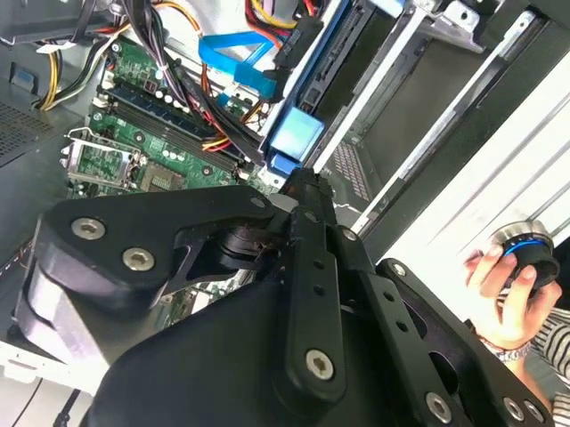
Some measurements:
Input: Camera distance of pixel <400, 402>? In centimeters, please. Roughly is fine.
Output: 7 cm
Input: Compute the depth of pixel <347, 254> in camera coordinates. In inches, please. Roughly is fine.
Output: 5 in
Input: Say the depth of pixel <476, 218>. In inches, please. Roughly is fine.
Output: 16 in
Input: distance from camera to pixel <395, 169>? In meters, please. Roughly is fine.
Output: 0.26 m
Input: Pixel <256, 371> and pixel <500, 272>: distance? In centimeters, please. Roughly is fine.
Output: 41 cm
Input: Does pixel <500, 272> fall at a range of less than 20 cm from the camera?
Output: no
